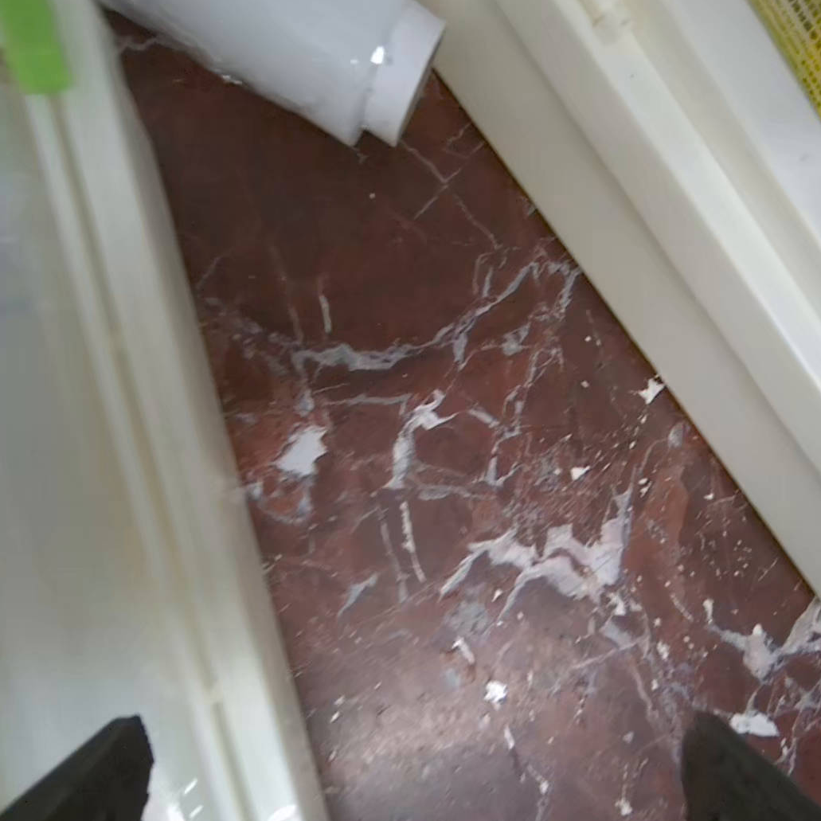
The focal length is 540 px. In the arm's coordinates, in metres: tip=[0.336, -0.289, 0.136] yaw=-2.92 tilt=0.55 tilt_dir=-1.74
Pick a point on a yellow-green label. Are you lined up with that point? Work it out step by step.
Yellow-green label: at (799, 0)
Going straight down, the gripper lands at: (342, 585)
Error right in the image ~ 0.119 m
Error up in the image ~ 0.169 m
Image right, in the arm's axes = (cos(yaw), sin(yaw)) = (cos(-2.92), sin(-2.92)) = (-0.976, -0.220)
Image up, in the arm's axes = (-sin(yaw), cos(yaw)) = (0.220, -0.976)
Move = error right * image right + error up * image up = 0.119 * (-0.976, -0.220) + 0.169 * (0.220, -0.976) = (-0.079, -0.191) m
New position = tip + move = (0.336, -0.289) + (-0.079, -0.191) = (0.257, -0.480) m
Distance to move = sqrt((-0.079)**2 + (-0.191)**2) = 0.207 m
Lined up (within 0.02 m)? 0.207 >= 0.02, so no
